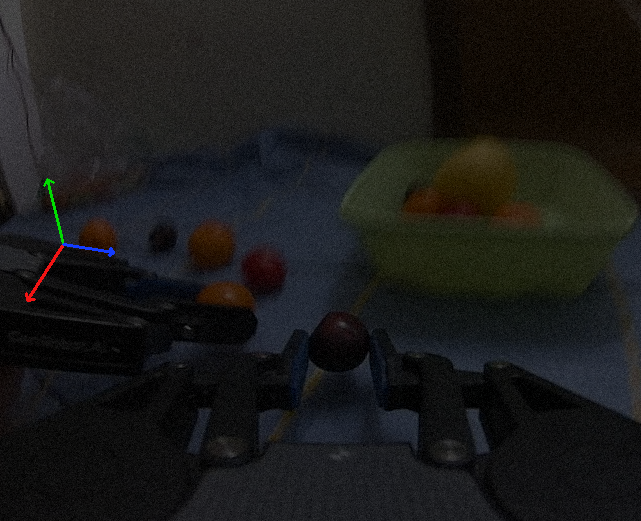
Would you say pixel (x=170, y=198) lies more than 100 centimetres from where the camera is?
no
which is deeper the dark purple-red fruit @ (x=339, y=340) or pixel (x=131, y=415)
the dark purple-red fruit @ (x=339, y=340)
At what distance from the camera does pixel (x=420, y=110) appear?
44.4 centimetres
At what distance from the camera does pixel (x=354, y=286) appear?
23.9 centimetres
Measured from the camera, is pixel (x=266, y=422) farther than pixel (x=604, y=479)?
yes
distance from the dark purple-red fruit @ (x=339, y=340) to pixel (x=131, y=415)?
9.0 centimetres
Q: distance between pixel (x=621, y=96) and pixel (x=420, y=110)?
26.4 centimetres
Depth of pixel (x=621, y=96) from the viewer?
30.7 centimetres
